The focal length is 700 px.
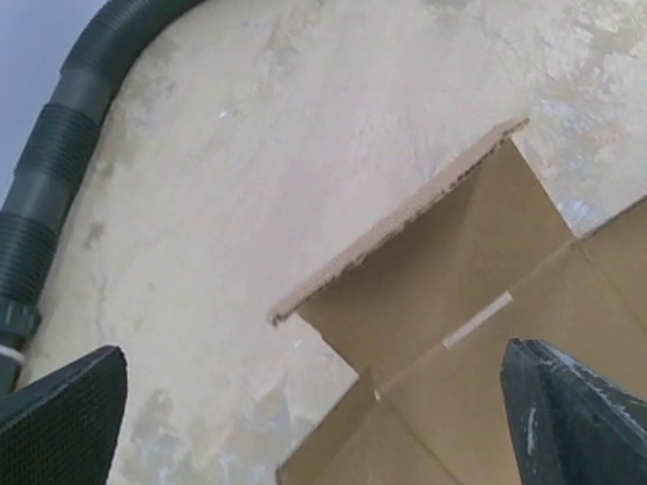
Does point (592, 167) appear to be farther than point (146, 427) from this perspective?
No

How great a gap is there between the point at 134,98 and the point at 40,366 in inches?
9.18

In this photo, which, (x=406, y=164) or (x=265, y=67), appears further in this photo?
(x=265, y=67)

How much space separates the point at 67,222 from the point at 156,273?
4.22 inches

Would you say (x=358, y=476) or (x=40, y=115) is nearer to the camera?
(x=358, y=476)

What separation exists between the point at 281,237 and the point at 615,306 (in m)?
0.273

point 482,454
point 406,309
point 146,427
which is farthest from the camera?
point 146,427

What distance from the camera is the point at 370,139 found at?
1.609 ft

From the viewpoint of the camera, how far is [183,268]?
1.652 feet

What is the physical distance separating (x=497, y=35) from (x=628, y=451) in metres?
0.444

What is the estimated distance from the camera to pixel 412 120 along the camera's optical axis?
19.09 inches

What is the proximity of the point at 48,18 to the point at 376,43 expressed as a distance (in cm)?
29.8

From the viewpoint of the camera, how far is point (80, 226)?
560mm

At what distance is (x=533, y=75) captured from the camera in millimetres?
464

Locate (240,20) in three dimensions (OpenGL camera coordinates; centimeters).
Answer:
(-6.9, 18.8, -59.7)

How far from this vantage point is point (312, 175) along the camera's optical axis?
1.627 feet

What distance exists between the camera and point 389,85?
1.661 feet

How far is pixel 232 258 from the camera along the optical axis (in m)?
0.491

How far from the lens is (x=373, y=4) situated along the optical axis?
0.548 meters

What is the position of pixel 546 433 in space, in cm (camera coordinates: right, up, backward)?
(3.9, -3.3, -12.1)

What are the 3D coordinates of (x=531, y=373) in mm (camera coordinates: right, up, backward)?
(40, -25, -134)

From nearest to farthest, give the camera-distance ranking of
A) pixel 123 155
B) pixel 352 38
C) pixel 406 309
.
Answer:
1. pixel 406 309
2. pixel 352 38
3. pixel 123 155

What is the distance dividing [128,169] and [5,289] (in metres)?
0.132
